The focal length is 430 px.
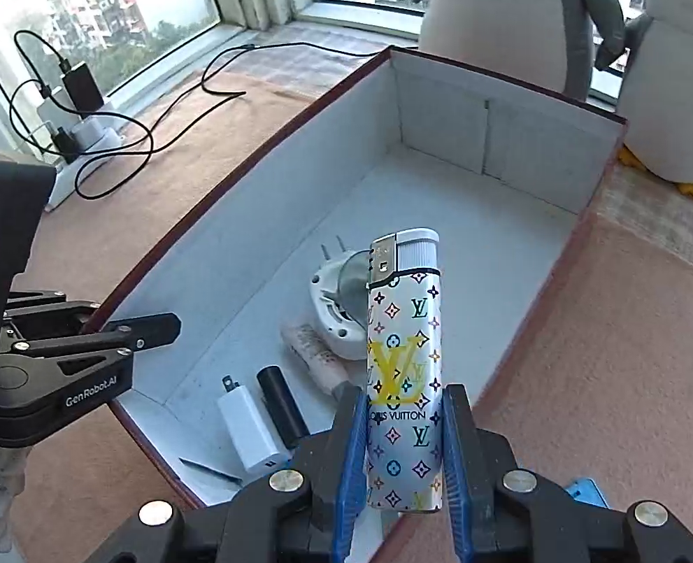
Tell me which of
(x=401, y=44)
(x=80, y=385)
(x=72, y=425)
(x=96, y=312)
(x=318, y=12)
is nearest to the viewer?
(x=80, y=385)

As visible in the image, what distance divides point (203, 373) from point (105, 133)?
38.2 cm

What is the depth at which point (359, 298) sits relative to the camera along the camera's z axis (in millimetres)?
246

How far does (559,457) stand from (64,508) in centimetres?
35.8

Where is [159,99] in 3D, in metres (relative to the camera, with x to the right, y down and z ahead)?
(-0.275, -0.258, 0.542)

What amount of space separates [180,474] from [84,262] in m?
0.316

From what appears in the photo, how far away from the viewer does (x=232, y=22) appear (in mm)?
614

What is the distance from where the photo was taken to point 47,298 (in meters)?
0.210

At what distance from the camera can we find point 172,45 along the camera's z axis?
57.8cm

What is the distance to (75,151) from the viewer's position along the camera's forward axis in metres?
0.451

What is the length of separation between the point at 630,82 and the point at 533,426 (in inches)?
11.78

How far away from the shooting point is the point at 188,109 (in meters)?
0.508

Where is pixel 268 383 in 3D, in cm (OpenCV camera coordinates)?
(-5.0, 6.3, 26.3)

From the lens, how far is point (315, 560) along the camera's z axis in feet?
0.212

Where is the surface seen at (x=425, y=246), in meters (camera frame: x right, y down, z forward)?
(0.023, -0.010, 0.127)

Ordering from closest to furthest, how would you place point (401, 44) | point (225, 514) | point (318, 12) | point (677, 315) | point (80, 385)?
point (225, 514)
point (80, 385)
point (677, 315)
point (401, 44)
point (318, 12)

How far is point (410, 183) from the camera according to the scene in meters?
0.356

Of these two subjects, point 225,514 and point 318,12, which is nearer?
point 225,514

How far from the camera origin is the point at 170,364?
0.906 ft

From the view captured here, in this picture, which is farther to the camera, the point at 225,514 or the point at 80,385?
the point at 80,385

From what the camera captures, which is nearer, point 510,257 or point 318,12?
point 510,257

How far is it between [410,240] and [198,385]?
220mm

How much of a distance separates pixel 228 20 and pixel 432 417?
72.6cm
